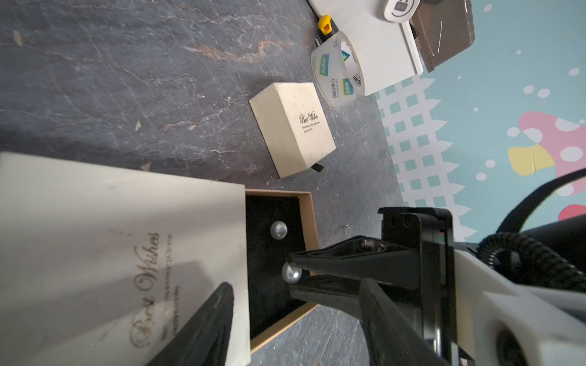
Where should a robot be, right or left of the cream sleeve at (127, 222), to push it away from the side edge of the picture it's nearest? left
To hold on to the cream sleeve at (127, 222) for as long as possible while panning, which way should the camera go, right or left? left
